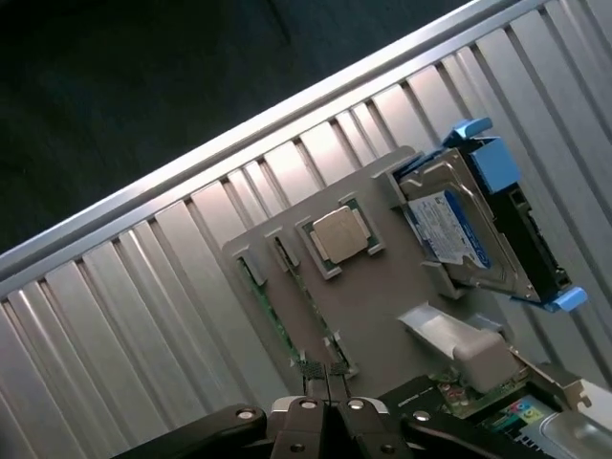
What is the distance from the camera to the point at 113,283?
0.36m

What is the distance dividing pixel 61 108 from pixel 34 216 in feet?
1.17

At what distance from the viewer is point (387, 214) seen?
35.8 cm

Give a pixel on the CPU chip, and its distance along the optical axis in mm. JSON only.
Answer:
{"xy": [340, 234], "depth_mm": 343}

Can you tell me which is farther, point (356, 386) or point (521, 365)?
point (356, 386)

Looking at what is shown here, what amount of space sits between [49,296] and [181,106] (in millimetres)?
983

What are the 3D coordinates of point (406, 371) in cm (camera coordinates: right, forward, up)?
(9.6, 35.5, -13.0)

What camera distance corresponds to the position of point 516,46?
376mm

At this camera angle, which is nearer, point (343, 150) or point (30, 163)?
point (343, 150)

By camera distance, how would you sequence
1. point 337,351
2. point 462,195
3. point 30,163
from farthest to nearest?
point 30,163 → point 337,351 → point 462,195

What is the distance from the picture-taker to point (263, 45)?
1.23m

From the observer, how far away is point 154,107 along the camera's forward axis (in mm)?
1204

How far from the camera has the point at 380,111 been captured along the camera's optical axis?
0.37 meters

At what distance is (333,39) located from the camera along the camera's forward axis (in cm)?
124.2

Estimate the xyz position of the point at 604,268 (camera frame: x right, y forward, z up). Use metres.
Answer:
(0.301, 0.373, -0.034)

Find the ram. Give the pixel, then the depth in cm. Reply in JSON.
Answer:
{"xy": [308, 305], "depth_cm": 35.4}

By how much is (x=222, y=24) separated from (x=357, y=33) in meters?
0.45

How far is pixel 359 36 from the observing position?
1248mm

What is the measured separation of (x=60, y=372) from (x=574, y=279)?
0.51 m
